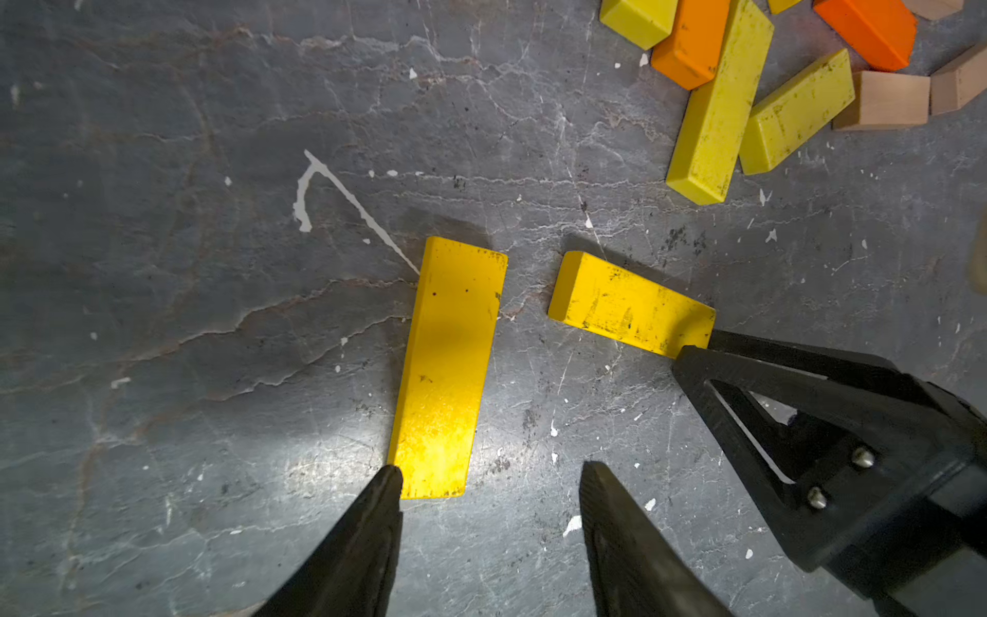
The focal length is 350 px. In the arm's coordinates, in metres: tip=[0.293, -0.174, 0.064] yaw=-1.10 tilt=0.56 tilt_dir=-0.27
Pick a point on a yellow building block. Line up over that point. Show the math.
Yellow building block: at (717, 112)
Going straight down, the gripper lands at: (453, 433)
Gap right in the image ≈ 0.132 m
Gap up in the image ≈ 0.128 m
Image right, in the arm's axes = (cos(yaw), sin(yaw)) = (cos(-1.10), sin(-1.10)) = (0.454, -0.891)
Image up, in the arm's axes = (-sin(yaw), cos(yaw)) = (0.891, 0.454)
Move = gap right * image right + gap up * image up = 0.132 * (0.454, -0.891) + 0.128 * (0.891, 0.454) = (0.174, -0.060) m
Goal = tip + move = (0.293, -0.174) + (0.174, -0.060) = (0.467, -0.234) m
Length of the move = sqrt(0.174^2 + (-0.060)^2) = 0.184 m
Lined up already (within 0.02 m)? 0.184 >= 0.02, so no
